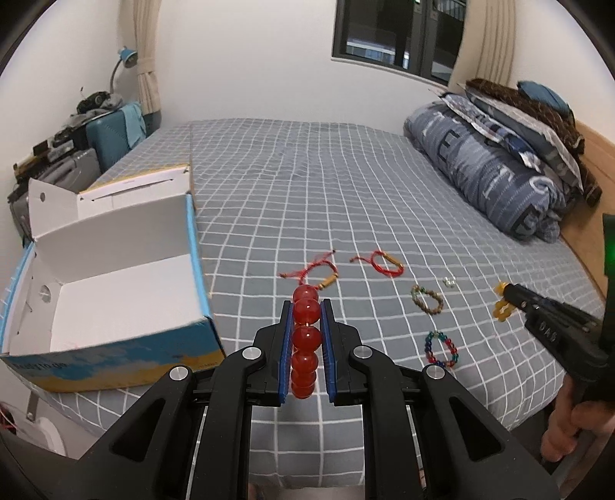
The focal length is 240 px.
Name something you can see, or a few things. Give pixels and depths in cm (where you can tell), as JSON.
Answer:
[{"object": "open blue-and-white box", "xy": [115, 292], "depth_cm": 30.0}, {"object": "brown bead bracelet", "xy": [427, 300]}, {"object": "rolled blue duvet", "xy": [496, 169], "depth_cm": 56.8}, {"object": "red bead bracelet", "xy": [306, 339]}, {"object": "blue lamp", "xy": [127, 58]}, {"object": "multicoloured bead bracelet", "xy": [442, 350]}]

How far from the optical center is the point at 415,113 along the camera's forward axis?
103.0 cm

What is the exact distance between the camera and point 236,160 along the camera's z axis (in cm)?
79.9

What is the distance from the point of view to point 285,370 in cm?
7.2

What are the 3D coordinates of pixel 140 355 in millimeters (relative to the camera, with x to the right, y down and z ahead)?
(-160, 100, 171)

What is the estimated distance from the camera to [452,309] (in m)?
0.35

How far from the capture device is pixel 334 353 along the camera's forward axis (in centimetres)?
7.8

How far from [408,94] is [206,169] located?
1.12 metres

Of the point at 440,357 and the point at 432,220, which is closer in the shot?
the point at 440,357

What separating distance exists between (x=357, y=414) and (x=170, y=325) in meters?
0.27

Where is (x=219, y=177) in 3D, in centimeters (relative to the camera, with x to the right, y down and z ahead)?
(-27.2, -23.6, 68.3)

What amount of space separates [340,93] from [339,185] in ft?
2.35

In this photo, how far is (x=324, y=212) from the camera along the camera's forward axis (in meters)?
0.56

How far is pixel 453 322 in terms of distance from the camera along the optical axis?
1.078 feet

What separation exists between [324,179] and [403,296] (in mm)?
478

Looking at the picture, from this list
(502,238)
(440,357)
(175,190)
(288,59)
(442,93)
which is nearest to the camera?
(440,357)

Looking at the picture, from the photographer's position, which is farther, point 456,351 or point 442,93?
point 442,93

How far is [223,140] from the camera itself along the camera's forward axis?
92.3cm
